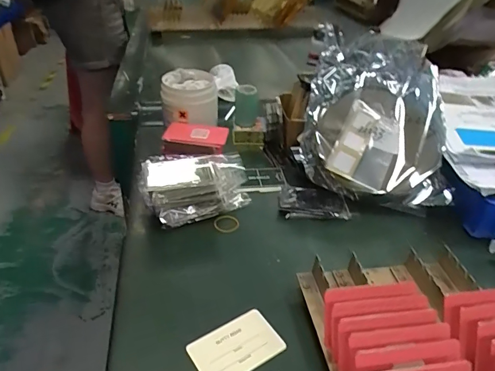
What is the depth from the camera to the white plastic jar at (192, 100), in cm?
70.7
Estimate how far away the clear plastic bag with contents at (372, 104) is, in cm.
60.1
